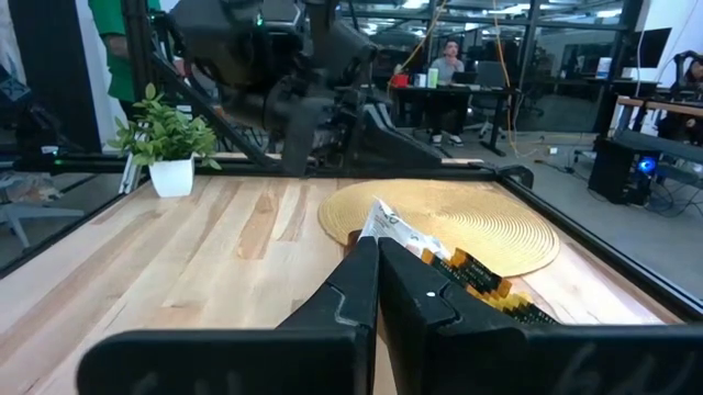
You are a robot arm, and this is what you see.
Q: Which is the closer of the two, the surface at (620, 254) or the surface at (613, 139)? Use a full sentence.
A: Measured from the camera, the closer of the surface at (620, 254) and the surface at (613, 139) is the surface at (620, 254).
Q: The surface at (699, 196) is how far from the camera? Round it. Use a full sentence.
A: The distance from the camera to the surface at (699, 196) comes out to 10 ft.
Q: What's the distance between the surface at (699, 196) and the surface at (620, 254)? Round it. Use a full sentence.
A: The distance from the surface at (699, 196) to the surface at (620, 254) is 12 ft.
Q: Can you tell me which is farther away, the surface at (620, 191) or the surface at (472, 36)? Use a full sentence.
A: Comparing the surface at (620, 191) with the surface at (472, 36), the object at greater depth is the surface at (472, 36).
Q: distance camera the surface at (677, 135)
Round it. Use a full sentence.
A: From where the picture was taken, the surface at (677, 135) is about 10 ft away.
